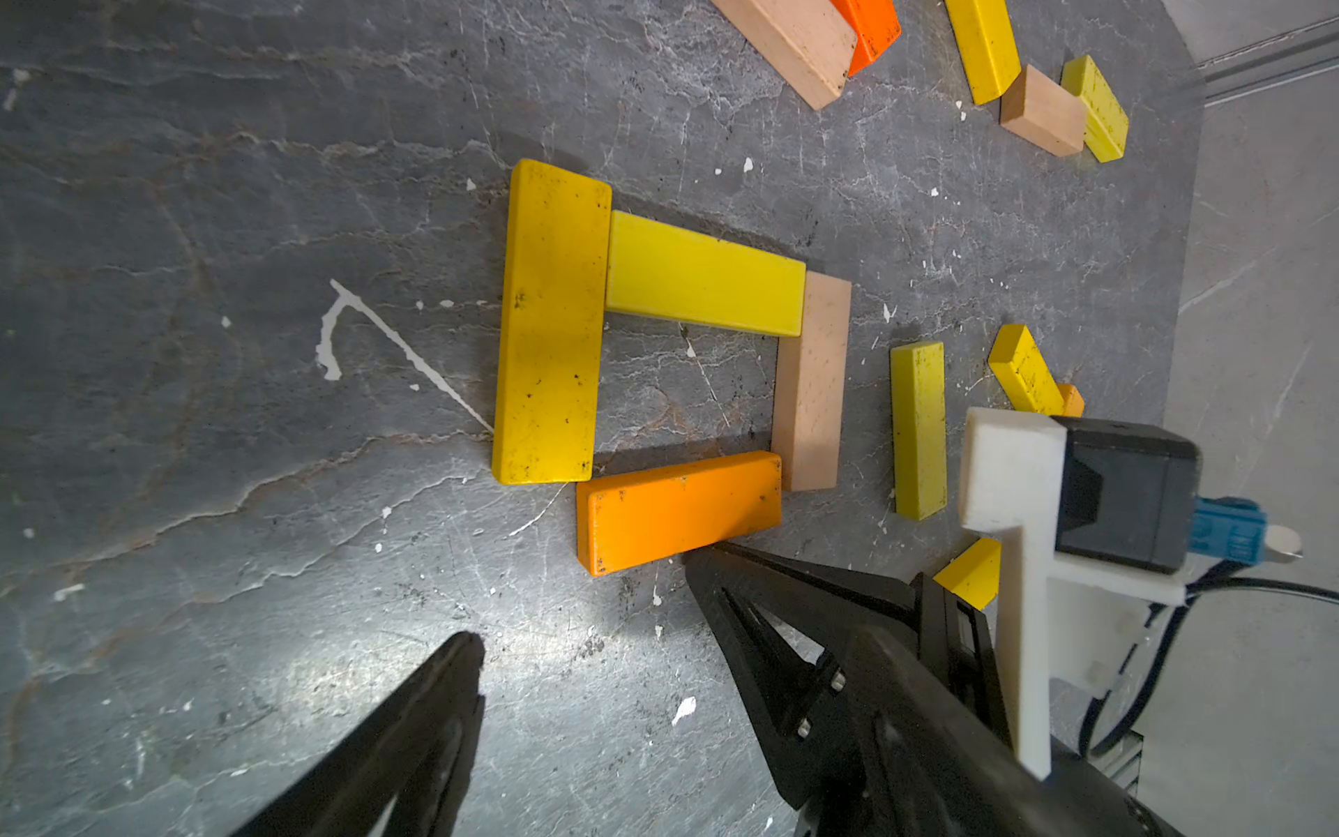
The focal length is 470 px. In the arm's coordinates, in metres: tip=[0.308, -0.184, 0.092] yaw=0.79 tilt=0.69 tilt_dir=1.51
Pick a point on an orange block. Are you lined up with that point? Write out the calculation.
Orange block: at (657, 513)
Spot straight below the gripper: (548, 550)
Error right in the picture ≈ 0.035 m
Error up in the picture ≈ 0.011 m
Picture right, in the arm's axes = (cos(yaw), sin(yaw)) = (cos(0.79), sin(0.79)) = (0.704, 0.710)
Picture up, in the arm's axes = (-sin(yaw), cos(yaw)) = (-0.710, 0.704)
Move = error right × picture right + error up × picture up = 0.035 × (0.704, 0.710) + 0.011 × (-0.710, 0.704) = (0.017, 0.033) m
Goal = tip + move = (0.308, -0.184) + (0.017, 0.033) = (0.325, -0.151) m
Length of the move = √(0.017² + 0.033²) = 0.037 m
Lined up (within 0.02 m)? 0.037 ≥ 0.02, so no
